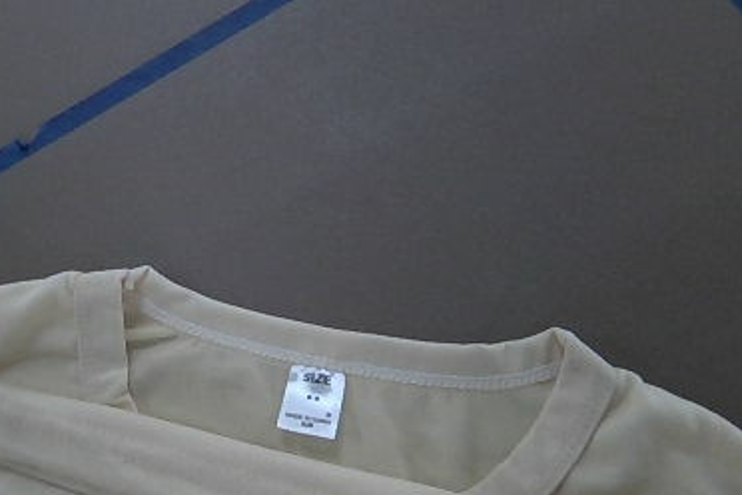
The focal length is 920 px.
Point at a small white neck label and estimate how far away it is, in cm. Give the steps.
Location: (314, 400)
Edge pixels: (306, 434), (319, 369)
Span in the image = sqrt((319 - 306)^2 + (434 - 369)^2) = 66 px
Real span: about 2.4 cm
Depth = focal length * real span / span in the image = 920 * 2.4 / 66 = 33.5 cm
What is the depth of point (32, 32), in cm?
39.4
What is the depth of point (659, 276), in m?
0.322
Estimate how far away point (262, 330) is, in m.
0.339
